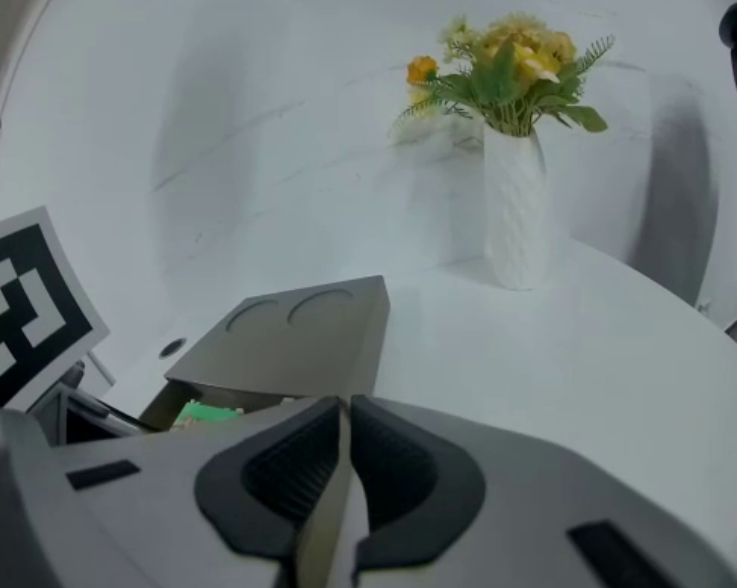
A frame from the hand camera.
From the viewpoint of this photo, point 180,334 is 40.1 centimeters away.
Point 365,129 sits 27.9 centimeters from the camera.
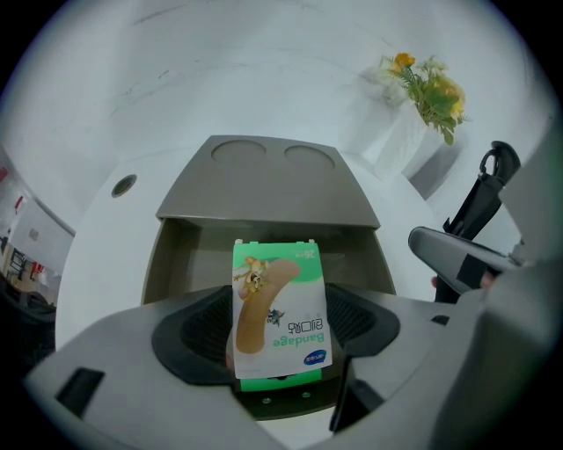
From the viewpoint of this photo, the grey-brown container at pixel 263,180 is 14.0 centimeters away.
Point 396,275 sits 15.0 centimeters from the camera.
